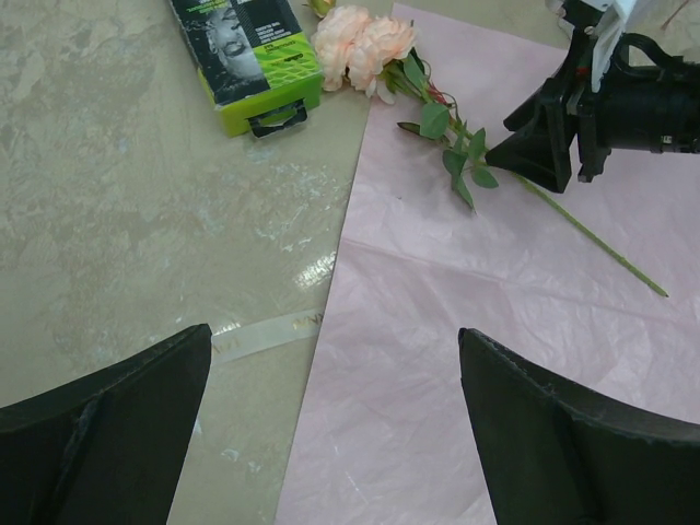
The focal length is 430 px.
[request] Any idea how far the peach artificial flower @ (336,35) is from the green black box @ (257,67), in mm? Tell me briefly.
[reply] ~79 mm
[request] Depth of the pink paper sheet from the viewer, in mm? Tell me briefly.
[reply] Roughly 379 mm from the viewpoint.
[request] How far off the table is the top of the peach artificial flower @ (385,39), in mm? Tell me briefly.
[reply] It reaches 66 mm.
